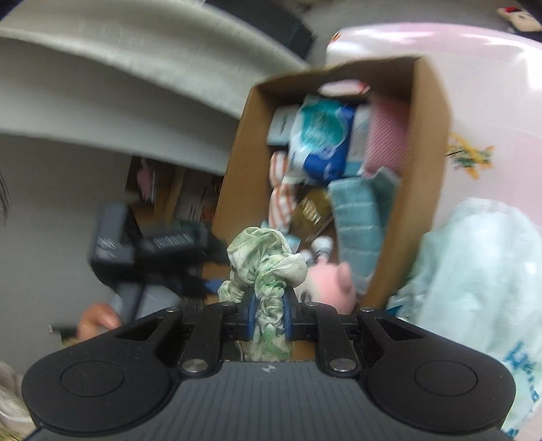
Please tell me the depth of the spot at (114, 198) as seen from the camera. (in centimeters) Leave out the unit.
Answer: 121.8
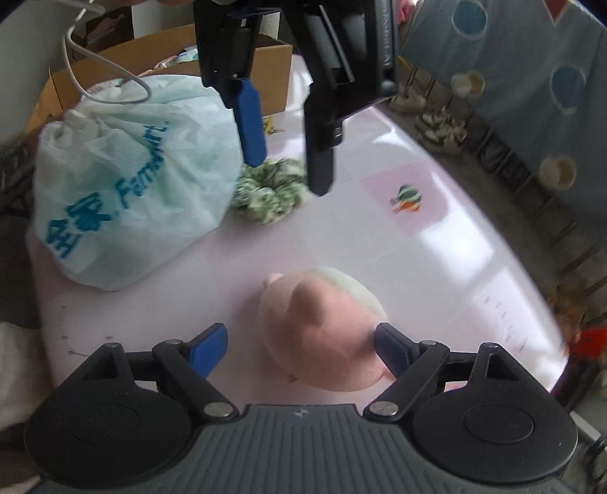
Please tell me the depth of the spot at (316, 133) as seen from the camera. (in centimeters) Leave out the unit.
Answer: 14.1
